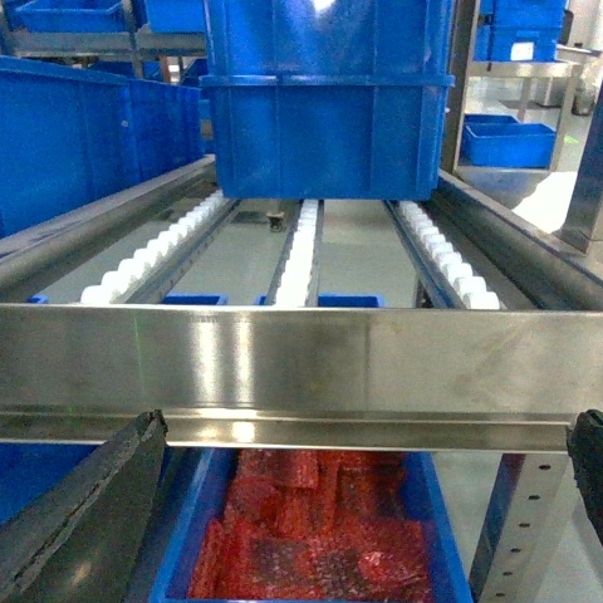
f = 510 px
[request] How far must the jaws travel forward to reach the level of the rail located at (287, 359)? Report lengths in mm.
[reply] 170
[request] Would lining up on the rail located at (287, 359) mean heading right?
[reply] Nope.
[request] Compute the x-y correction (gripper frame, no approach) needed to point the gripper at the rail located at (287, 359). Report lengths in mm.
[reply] 31 to the left, then 105 down
